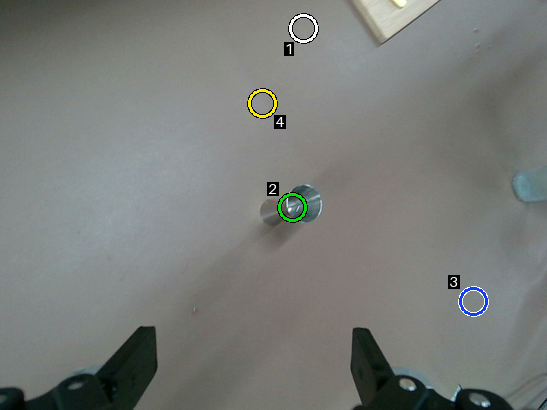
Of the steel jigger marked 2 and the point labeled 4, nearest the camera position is the steel jigger marked 2.
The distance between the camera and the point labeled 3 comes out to 64.8 cm.
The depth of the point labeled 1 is 57.3 cm.
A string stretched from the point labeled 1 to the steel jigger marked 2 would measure 35.2 cm.
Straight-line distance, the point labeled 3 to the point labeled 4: 55.2 cm.
